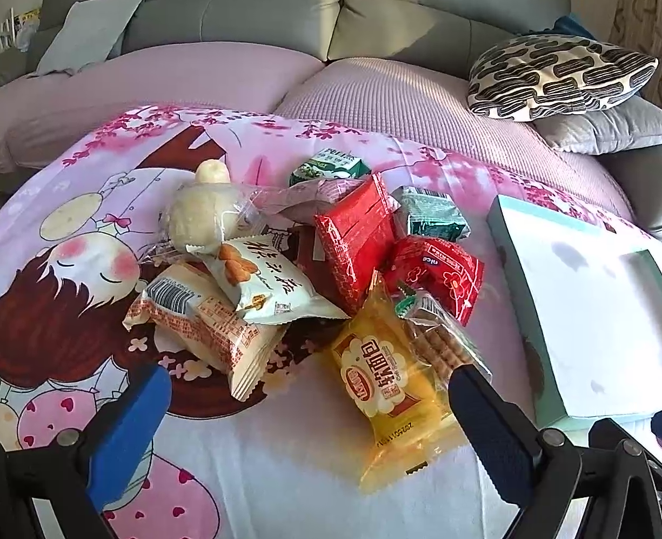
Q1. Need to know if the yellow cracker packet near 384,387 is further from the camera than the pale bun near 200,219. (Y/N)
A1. N

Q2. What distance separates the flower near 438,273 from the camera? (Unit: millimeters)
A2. approx. 203 mm

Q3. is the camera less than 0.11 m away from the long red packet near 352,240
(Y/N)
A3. N

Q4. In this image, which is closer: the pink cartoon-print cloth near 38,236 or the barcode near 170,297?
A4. the barcode

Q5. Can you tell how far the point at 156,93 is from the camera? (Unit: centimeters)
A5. approx. 50.7 cm

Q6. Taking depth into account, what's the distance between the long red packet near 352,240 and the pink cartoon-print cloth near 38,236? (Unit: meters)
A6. approx. 0.278 m

